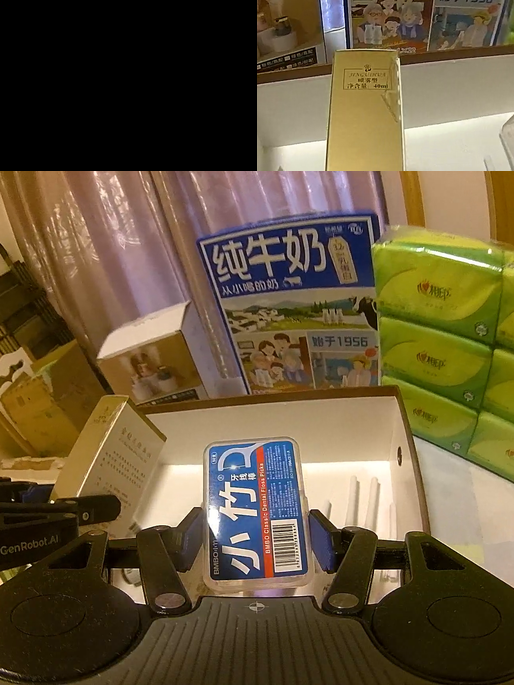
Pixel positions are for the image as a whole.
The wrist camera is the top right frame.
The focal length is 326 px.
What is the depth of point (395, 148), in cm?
13.8
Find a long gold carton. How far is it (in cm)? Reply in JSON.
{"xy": [363, 144], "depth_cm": 13.9}
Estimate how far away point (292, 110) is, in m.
0.33
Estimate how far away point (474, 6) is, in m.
0.40
